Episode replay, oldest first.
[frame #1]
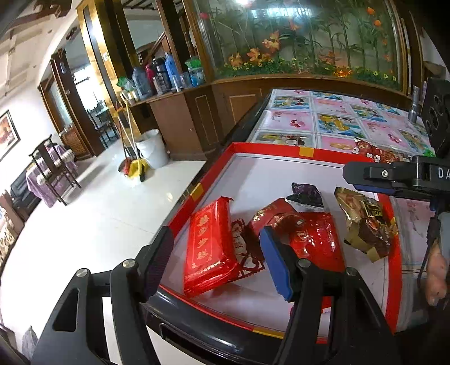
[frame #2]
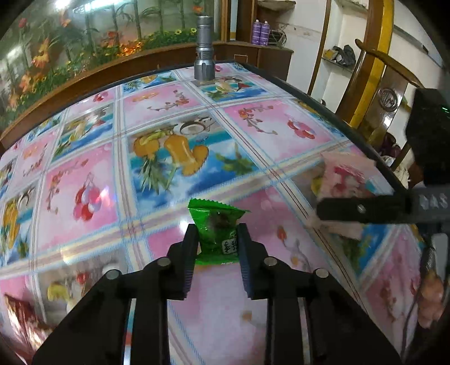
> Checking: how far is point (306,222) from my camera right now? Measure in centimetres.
13.7
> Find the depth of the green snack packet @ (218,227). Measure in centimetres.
11.3
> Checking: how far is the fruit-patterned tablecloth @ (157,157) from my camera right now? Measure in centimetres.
18.1
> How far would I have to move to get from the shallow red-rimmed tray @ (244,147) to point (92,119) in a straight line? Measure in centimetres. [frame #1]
378.9
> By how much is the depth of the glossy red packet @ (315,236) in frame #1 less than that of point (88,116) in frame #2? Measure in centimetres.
10.6
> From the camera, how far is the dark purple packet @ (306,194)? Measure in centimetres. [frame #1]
18.1
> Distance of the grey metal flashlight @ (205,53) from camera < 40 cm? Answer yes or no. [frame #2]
Yes.
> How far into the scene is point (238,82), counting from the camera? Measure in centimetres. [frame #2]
32.5
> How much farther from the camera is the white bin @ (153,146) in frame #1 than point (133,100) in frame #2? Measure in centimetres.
143.5
